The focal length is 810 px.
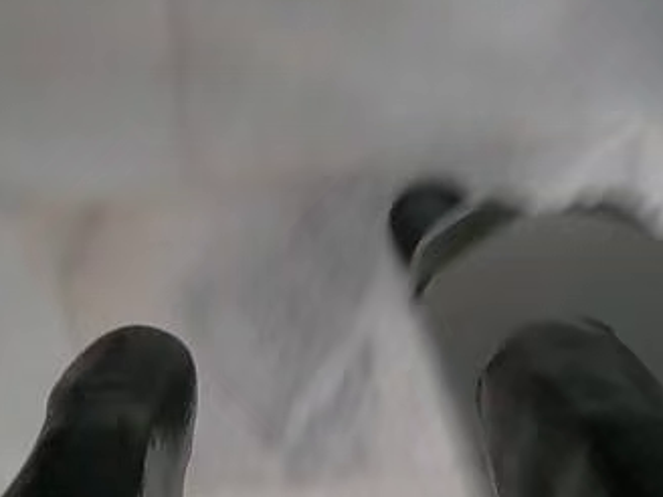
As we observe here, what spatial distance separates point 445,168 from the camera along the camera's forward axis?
1.887 ft

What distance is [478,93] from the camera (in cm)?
56.8

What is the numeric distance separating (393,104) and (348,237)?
0.095 metres

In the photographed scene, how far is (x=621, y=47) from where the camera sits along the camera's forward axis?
0.566 m

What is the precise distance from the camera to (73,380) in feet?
0.278

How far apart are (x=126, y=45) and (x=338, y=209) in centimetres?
18.0

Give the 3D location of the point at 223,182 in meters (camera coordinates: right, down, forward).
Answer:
(-0.075, -0.044, 0.570)

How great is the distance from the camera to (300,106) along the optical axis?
565 millimetres

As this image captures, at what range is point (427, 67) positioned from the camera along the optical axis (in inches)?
22.20

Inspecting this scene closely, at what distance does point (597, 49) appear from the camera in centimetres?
56.6

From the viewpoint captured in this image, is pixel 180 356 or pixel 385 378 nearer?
pixel 180 356

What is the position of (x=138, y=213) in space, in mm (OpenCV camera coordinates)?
(-135, -24, 570)

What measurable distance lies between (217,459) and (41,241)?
8.12 inches

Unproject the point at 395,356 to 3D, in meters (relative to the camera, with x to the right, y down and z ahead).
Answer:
(0.047, 0.080, 0.595)

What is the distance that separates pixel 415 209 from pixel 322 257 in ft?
0.243

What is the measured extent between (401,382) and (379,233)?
112 millimetres

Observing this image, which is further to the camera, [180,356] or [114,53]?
[114,53]

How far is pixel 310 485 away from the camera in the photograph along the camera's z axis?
0.607m

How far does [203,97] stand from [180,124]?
23 mm

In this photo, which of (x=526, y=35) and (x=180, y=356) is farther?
(x=526, y=35)

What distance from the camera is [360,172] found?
573 millimetres
